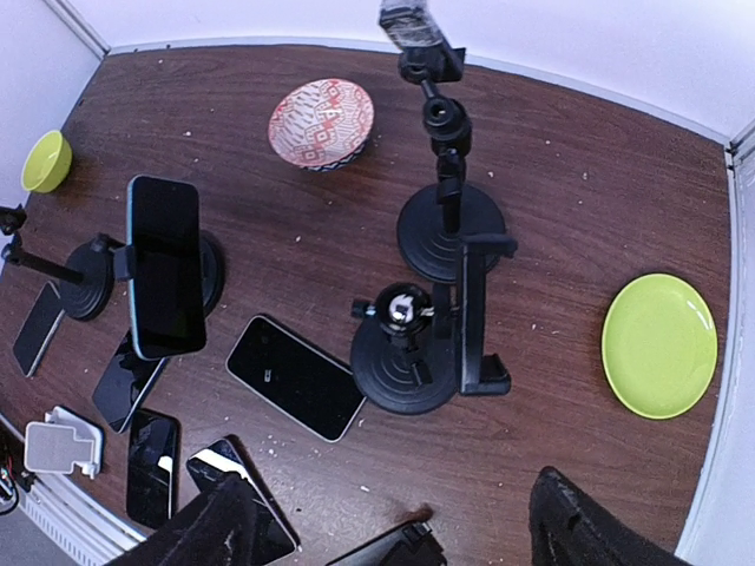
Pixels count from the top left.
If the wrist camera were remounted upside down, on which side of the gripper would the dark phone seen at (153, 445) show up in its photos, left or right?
Right
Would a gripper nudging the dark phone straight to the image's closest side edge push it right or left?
Left
